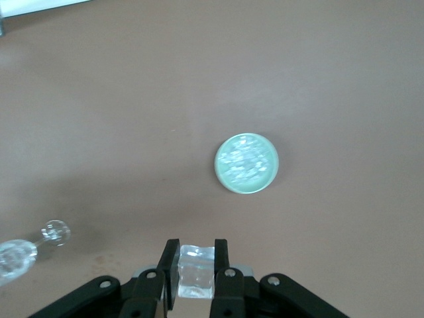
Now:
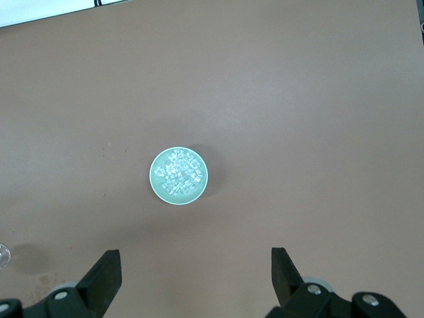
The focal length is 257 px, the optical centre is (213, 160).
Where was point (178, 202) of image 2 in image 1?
[242, 191]
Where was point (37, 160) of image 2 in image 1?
[100, 140]
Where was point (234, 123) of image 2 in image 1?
[304, 112]
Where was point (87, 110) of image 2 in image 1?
[153, 91]
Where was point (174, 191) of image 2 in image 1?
[239, 178]
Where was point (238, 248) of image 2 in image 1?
[298, 241]
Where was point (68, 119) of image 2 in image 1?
[133, 99]
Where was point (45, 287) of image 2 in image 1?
[100, 267]
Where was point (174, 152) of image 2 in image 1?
[242, 138]
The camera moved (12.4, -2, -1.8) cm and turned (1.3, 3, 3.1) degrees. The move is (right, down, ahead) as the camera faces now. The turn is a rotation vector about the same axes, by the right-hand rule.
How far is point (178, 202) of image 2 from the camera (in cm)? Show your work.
In image 1: (242, 191)
Lens distortion: small
With the camera's turn undone = (242, 191) rotated by (-1.3, -3, -3.1) degrees = (230, 196)
Shift in x = 230 - 178 = 52 px
Pixels from centre = 230 - 213 = 17 px
Depth = (focal length * move right - pixels from centre * move ahead) / shift = (257 * 12.4 - 17 * (-1.8)) / 52 = (3186.8 - (-30.6)) / 52 = 3217.4 / 52 = 61.9 cm
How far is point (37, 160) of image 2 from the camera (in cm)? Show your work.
In image 1: (100, 140)
Lens distortion: small
With the camera's turn undone = (100, 140) rotated by (-1.3, -3, -3.1) degrees = (83, 152)
Shift in x = 83 - 37 = 46 px
Pixels from centre = 83 - 213 = -130 px
Depth = (focal length * move right - pixels from centre * move ahead) / shift = (257 * 12.4 - (-130) * (-1.8)) / 46 = (3186.8 - 234) / 46 = 2952.8 / 46 = 64.2 cm
